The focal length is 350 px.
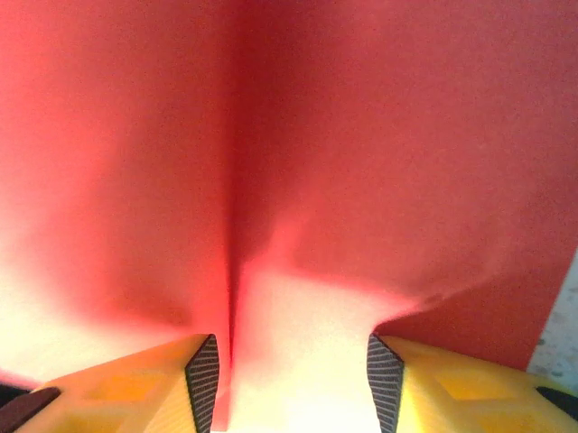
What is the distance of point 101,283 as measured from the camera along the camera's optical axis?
9.3 centimetres

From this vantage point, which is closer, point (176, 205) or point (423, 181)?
point (423, 181)

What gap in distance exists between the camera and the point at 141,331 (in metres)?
0.10

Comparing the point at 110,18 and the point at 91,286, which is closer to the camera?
the point at 110,18

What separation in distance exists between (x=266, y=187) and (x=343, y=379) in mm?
54

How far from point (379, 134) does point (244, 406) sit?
9.8 cm

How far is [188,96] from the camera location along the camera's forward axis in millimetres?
75

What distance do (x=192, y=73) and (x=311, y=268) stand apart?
0.05 meters

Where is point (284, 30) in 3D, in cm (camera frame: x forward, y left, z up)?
(6.5, 0.1, 3.5)

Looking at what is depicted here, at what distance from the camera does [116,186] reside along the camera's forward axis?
3.17 inches

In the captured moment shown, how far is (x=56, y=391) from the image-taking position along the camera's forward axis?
2.45 inches

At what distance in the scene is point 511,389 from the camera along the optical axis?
62mm

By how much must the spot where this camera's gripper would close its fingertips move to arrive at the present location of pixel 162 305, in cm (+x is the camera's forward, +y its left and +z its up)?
(0.5, 3.7, 1.1)

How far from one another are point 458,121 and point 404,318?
0.04m

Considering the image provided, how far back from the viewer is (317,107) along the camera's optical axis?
0.222ft

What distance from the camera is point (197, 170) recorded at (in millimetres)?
83

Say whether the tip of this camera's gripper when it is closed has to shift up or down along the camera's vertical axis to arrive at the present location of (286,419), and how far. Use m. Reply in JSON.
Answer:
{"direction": "down", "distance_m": 0.028}

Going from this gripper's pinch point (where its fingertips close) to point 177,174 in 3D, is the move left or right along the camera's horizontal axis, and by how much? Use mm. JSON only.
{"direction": "left", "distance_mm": 28}

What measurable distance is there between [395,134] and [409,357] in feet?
0.15

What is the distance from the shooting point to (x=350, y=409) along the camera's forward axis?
95 mm

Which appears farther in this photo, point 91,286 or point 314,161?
point 91,286

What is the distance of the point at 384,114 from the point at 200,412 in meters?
0.07

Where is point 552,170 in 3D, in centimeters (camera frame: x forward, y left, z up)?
(5.5, -4.1, 0.8)

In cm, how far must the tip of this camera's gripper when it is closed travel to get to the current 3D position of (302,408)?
2.4

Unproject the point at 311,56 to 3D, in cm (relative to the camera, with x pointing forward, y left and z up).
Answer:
(6.4, -0.4, 3.0)
